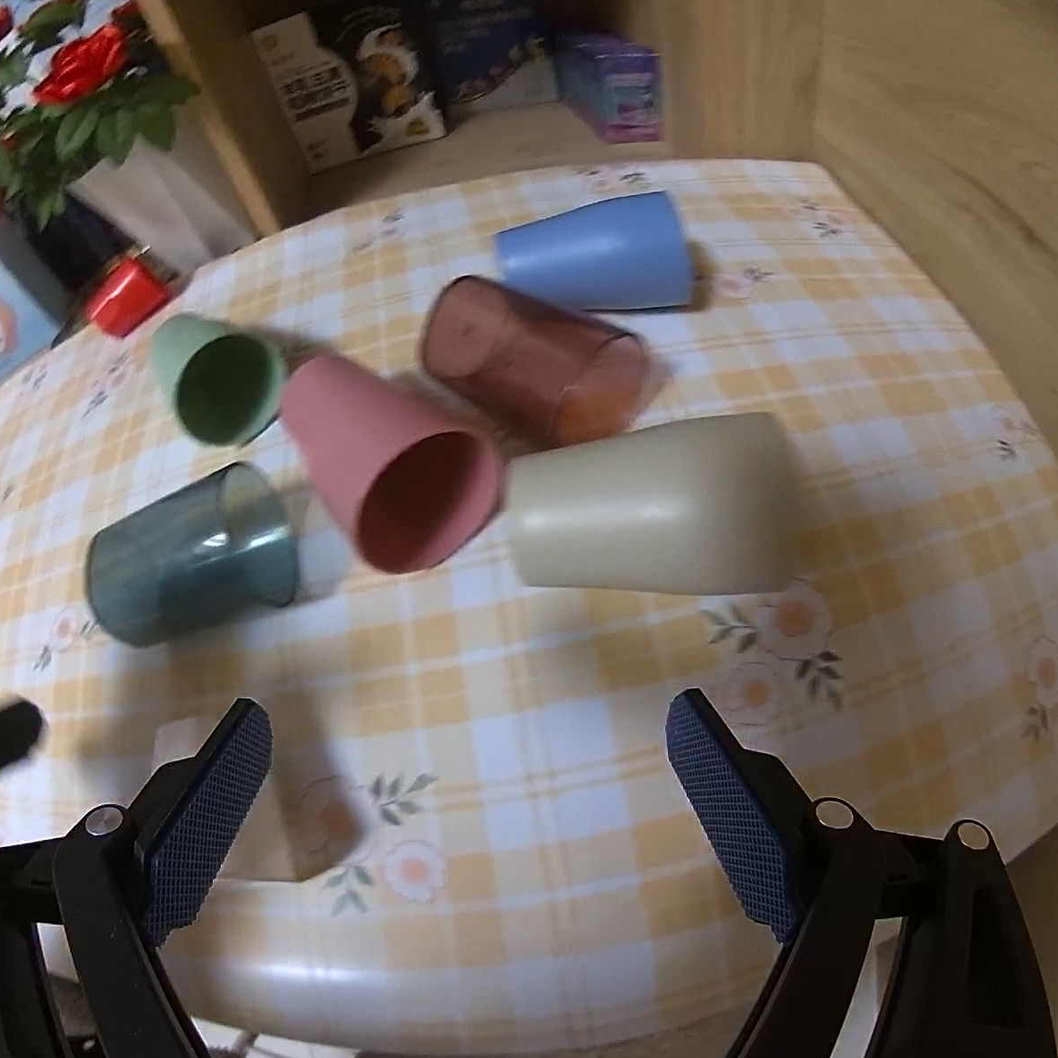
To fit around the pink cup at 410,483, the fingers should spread 58 mm.
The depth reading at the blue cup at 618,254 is 249 mm.
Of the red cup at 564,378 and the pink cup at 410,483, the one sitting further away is the pink cup.
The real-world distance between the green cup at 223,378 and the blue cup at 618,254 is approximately 251 mm.
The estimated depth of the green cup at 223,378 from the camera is 320 mm.
